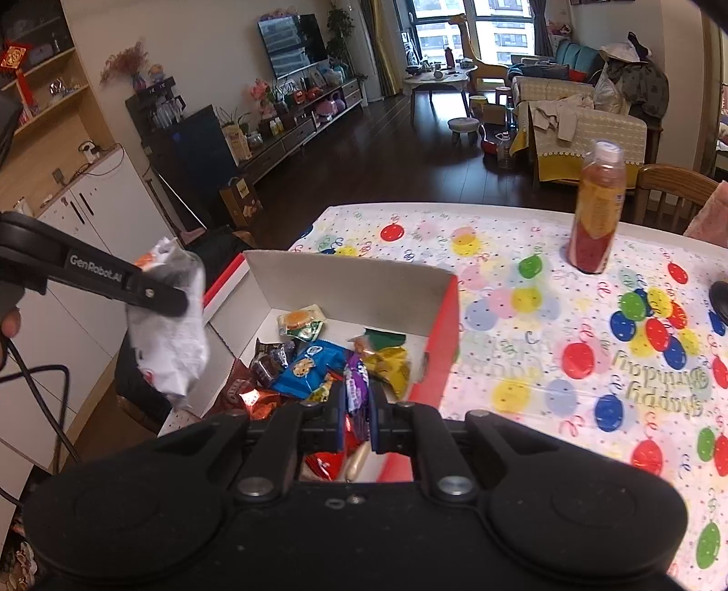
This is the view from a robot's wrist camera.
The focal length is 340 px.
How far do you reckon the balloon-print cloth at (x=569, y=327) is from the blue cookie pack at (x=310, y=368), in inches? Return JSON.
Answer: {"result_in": 12.1}
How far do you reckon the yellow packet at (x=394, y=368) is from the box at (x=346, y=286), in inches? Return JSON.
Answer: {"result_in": 4.5}
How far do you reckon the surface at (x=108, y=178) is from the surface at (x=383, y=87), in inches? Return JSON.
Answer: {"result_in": 152.5}
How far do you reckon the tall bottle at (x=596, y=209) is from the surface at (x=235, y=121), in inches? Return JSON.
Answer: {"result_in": 114.7}
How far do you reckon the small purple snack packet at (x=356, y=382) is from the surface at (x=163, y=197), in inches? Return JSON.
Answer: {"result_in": 96.6}
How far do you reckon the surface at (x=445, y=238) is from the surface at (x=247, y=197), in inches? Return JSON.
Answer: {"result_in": 80.1}
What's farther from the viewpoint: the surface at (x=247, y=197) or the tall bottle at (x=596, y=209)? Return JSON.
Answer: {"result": "surface at (x=247, y=197)"}
